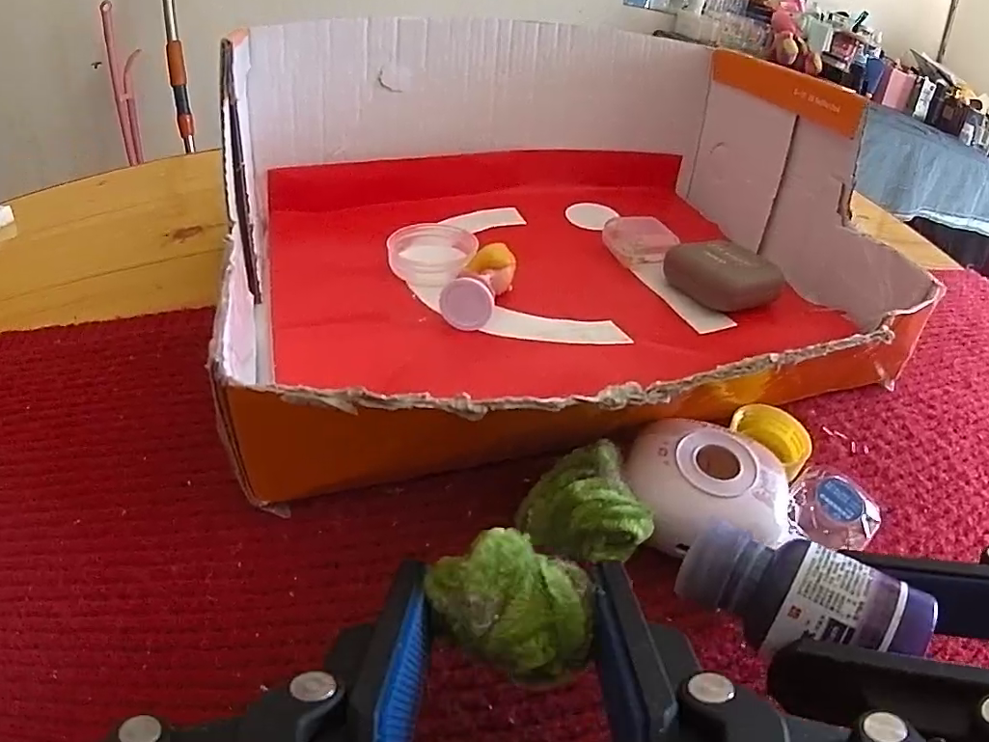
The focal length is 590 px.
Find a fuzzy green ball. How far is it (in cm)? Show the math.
Pixel: (517, 609)
Edges: (480, 658), (544, 556)
Apparent size = √((544 − 480)² + (658 − 556)²) = 120 px
Real size ≈ 2.3 cm
Depth = focal length × real size ÷ apparent size = 590 × 2.3 ÷ 120 = 11.3 cm
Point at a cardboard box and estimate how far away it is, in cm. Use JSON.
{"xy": [538, 112], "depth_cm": 30.6}
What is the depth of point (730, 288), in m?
0.242
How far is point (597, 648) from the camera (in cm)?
10.4
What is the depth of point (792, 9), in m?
1.109
